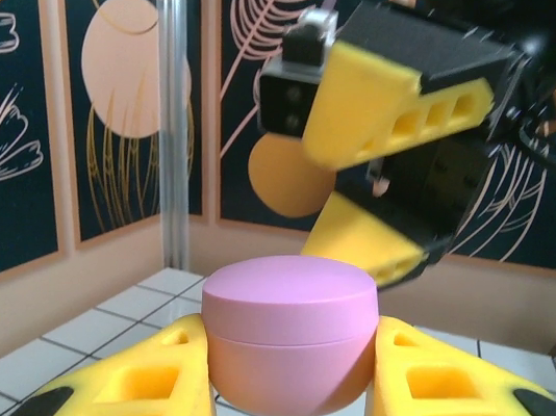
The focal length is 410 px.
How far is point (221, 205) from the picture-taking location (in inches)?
33.60

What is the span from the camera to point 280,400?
0.075 meters

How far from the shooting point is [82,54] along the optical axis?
0.630m

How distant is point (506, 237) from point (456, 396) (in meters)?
0.686

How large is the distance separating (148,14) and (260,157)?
33.7 cm

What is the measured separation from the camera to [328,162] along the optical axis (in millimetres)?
129

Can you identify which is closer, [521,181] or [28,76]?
[28,76]

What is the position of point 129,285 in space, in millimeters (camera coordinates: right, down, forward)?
(-287, 150, 802)

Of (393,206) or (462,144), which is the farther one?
(393,206)

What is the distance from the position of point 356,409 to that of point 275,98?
1.343 feet

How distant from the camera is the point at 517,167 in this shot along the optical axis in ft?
2.084

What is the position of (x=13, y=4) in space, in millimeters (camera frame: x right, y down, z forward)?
(-342, -263, 520)

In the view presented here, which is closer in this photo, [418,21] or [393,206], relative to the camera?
[418,21]

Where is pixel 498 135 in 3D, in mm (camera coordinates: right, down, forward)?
(99, -33, 182)

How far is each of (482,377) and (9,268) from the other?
64.5cm

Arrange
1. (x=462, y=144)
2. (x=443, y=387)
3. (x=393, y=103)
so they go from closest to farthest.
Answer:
1. (x=443, y=387)
2. (x=393, y=103)
3. (x=462, y=144)

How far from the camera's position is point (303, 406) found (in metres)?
0.076

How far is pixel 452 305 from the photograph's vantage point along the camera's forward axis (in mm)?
717

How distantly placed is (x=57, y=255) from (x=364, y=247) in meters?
0.586

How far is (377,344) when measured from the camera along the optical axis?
77 mm

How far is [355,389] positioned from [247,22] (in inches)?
30.30

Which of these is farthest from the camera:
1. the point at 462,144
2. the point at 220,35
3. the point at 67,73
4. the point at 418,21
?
the point at 220,35

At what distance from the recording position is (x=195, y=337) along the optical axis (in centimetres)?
7.8
